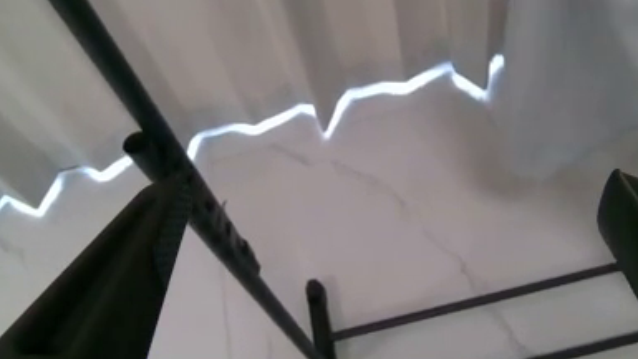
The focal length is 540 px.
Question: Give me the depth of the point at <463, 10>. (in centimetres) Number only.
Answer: 123.5

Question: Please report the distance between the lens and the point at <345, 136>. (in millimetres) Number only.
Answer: 1367

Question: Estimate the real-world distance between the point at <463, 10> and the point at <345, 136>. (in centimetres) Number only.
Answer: 40.5

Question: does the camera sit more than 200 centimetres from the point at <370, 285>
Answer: no

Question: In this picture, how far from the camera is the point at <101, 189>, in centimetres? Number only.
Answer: 142.6

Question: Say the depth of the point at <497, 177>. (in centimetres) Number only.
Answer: 120.7

